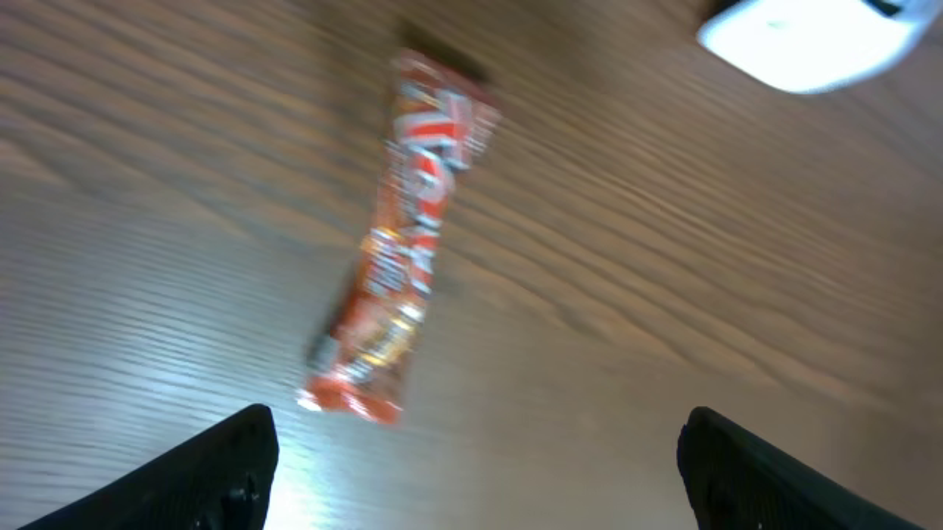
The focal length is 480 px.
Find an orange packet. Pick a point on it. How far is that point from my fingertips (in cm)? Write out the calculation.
Where the fingertips would meet: at (470, 435), depth: about 9.5 cm
Orange packet: at (444, 118), depth: about 20.6 cm
Forward = object depth - fingertip depth = 20.6 - 9.5 = 11.1 cm
Right of the fingertips: about -1.2 cm
Down from the fingertips: about -9.7 cm
Straight-line distance = sqrt(forward^2 + right^2 + down^2) = sqrt(11.1^2 + (-1.2)^2 + (-9.7)^2) = 14.8 cm
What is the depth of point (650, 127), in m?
0.28
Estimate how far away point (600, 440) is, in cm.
30.8
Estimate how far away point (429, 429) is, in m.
0.27
